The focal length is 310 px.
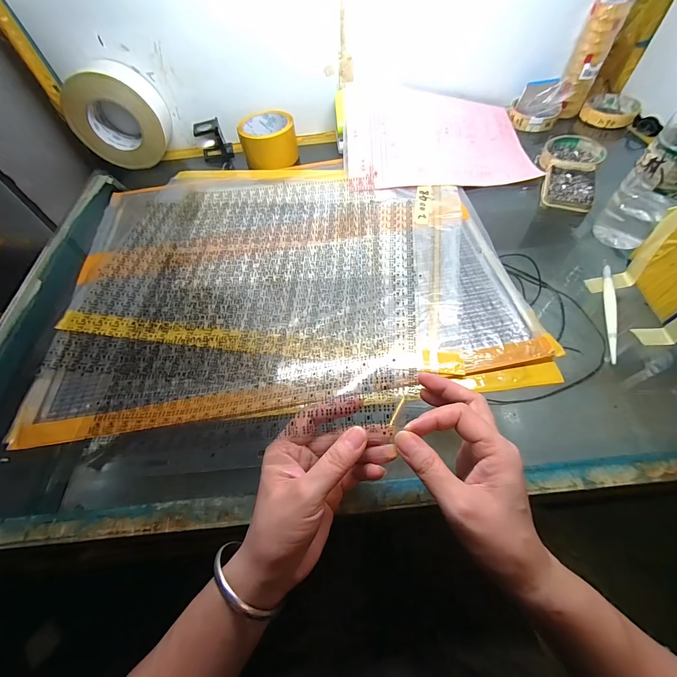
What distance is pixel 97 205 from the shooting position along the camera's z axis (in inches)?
21.71

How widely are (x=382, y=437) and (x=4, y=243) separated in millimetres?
1155

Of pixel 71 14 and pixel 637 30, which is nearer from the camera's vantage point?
pixel 71 14

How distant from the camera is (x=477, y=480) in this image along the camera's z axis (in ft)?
0.683

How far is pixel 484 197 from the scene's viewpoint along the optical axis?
73.3cm

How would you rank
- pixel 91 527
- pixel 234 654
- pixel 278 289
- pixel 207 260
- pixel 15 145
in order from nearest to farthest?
pixel 234 654 → pixel 91 527 → pixel 278 289 → pixel 207 260 → pixel 15 145

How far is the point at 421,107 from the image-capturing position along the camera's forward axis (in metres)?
0.534

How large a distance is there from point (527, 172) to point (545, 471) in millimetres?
460

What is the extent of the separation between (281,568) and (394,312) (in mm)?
255

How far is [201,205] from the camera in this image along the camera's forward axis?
0.492 m

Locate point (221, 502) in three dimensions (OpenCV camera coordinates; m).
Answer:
(-0.102, 0.143, 0.271)

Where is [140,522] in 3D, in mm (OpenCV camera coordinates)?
(-171, 159, 269)

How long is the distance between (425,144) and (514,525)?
0.536 metres

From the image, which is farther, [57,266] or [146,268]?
[57,266]

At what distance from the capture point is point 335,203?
1.535 feet

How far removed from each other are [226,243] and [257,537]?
367 mm

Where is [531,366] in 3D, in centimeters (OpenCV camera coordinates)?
(19.4, 2.8, 31.2)

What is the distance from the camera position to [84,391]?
0.332 meters

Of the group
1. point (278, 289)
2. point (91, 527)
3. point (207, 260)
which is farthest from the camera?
point (207, 260)

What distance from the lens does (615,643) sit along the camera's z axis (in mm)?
182

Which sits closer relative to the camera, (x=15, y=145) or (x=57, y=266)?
(x=57, y=266)

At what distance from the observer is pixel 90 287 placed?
0.411 m

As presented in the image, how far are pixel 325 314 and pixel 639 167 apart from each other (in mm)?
378
